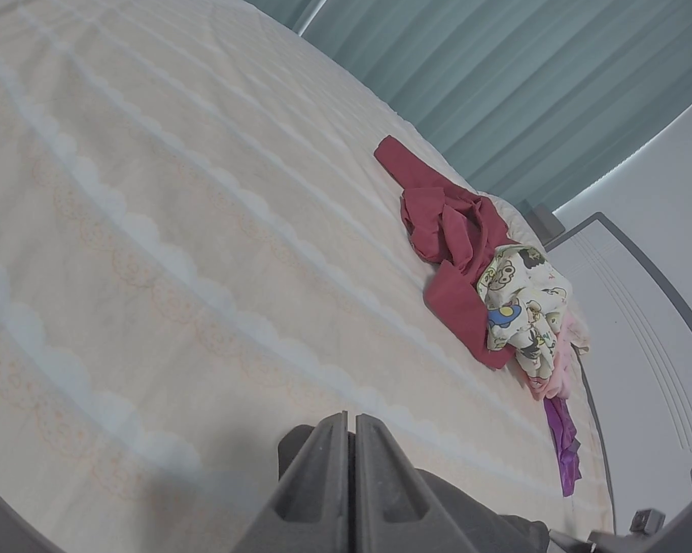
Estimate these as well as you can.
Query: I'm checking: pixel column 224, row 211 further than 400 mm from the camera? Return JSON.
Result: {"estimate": false}
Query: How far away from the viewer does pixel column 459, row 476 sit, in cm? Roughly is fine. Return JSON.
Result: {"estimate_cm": 16}
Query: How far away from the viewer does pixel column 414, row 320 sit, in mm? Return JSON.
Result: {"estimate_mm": 235}
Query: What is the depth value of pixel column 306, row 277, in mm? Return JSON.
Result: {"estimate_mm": 182}
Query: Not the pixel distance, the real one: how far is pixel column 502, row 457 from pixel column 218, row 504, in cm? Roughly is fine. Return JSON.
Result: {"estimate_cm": 26}
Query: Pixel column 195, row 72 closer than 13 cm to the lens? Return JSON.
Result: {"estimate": false}
